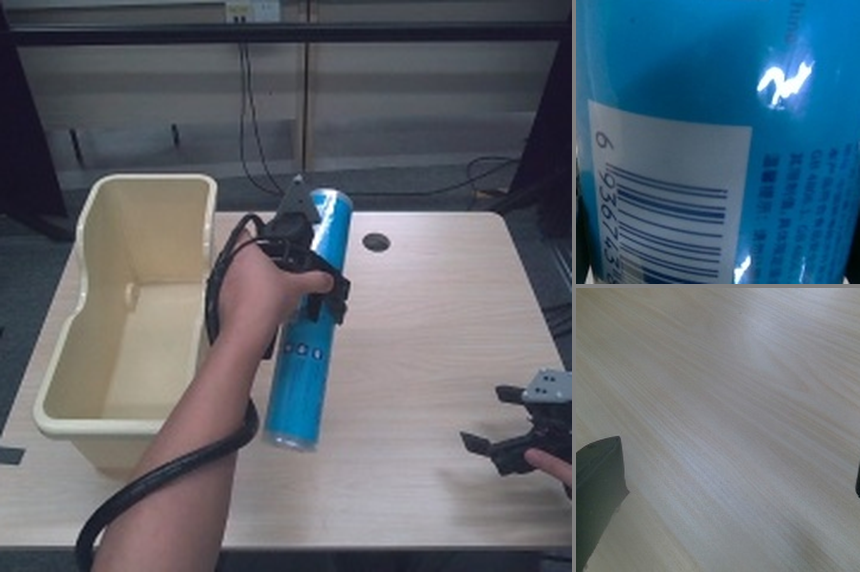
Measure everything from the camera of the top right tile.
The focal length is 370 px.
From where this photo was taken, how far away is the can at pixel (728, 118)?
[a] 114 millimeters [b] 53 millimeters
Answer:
b
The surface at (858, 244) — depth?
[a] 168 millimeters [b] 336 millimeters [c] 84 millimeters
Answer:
c
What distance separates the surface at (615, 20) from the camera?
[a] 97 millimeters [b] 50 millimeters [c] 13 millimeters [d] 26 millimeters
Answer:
b
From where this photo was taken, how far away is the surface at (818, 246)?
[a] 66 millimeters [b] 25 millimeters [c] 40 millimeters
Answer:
a
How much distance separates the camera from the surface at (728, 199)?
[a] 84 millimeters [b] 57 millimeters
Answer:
b
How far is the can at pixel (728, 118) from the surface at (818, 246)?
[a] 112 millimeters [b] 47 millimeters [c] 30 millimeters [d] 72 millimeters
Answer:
c
